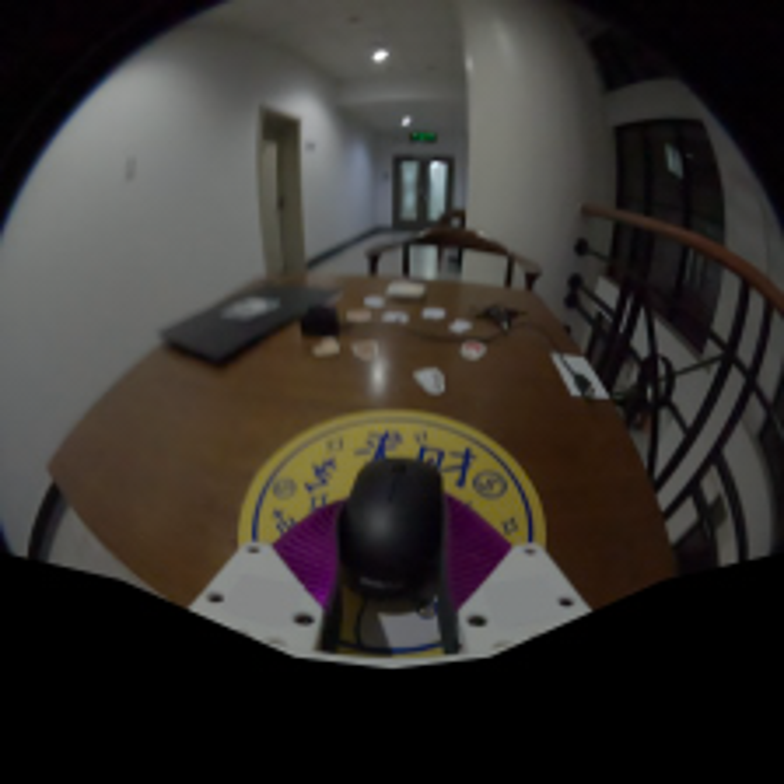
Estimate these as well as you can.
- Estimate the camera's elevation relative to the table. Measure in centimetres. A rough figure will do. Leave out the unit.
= 19
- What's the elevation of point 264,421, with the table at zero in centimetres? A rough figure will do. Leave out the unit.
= 0
